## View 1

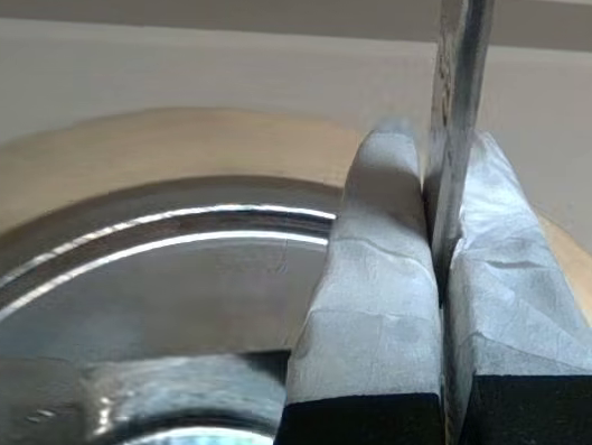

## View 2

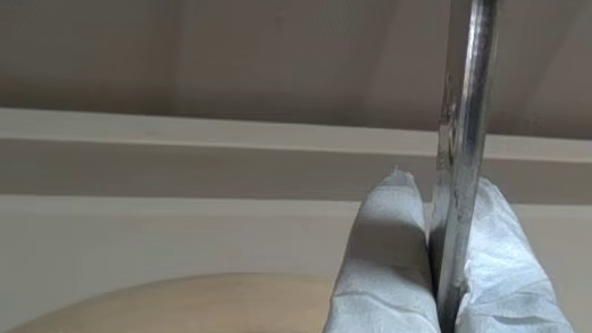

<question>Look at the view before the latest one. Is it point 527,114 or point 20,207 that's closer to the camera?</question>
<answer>Point 20,207</answer>
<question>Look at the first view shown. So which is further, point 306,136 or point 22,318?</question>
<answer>Point 306,136</answer>
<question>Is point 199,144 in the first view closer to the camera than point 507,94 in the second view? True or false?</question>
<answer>True</answer>
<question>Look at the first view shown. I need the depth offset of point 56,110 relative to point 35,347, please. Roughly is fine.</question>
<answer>5 centimetres</answer>
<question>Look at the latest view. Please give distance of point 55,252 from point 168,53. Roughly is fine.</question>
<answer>9 centimetres</answer>
